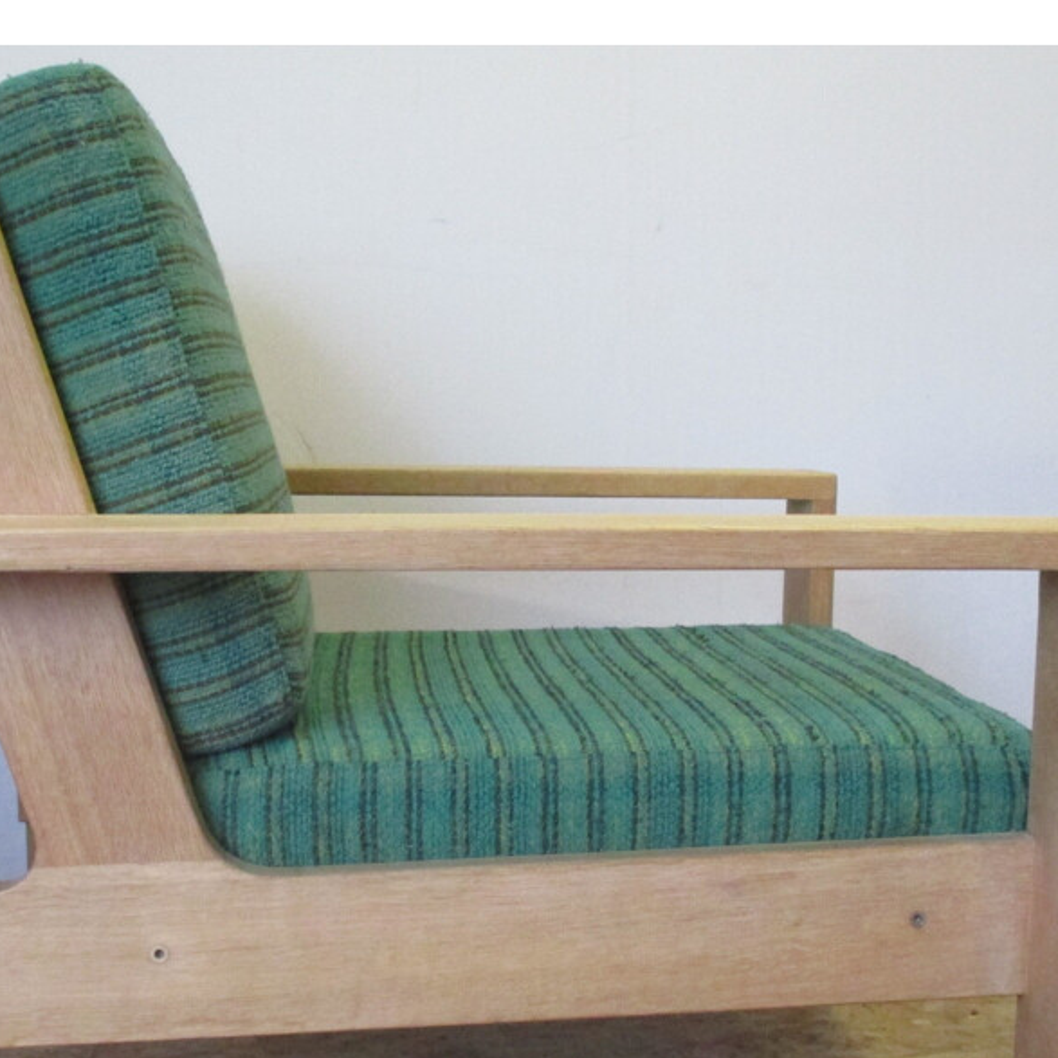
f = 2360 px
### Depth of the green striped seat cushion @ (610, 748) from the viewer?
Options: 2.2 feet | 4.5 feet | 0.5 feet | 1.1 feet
4.5 feet

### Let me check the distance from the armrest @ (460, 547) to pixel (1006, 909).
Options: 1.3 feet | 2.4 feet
1.3 feet

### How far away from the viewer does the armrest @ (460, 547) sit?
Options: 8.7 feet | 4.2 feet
4.2 feet

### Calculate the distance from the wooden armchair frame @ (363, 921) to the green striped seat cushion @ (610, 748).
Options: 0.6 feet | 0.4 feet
0.6 feet

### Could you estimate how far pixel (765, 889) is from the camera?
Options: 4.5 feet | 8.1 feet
4.5 feet

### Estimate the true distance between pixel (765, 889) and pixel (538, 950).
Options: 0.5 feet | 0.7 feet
0.5 feet

